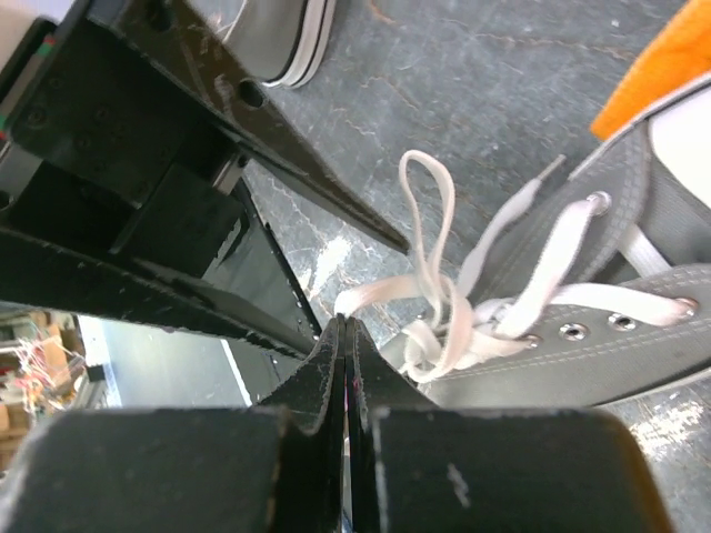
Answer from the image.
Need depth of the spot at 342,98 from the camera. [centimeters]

about 30.6 cm

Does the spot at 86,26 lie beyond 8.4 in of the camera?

no

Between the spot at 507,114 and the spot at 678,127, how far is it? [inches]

about 3.7 in

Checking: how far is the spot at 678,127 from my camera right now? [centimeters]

about 13.9 cm

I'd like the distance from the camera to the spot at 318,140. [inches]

about 12.8 in

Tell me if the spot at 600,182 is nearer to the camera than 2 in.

no

